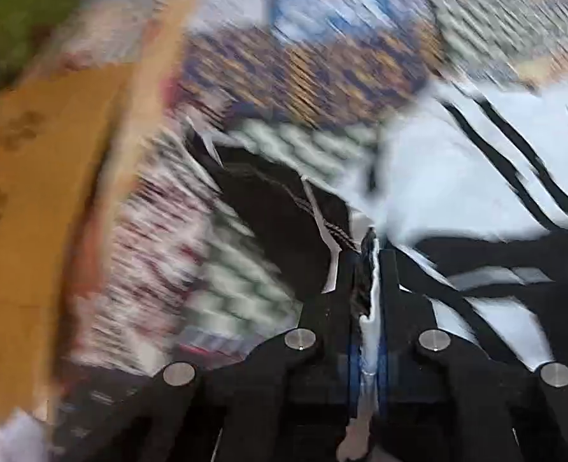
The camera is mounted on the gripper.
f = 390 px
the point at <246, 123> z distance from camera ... 309 mm
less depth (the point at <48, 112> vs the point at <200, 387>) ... The point at <200, 387>
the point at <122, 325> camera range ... 223 mm
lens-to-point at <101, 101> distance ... 429 mm
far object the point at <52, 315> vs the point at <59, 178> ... The point at <59, 178>
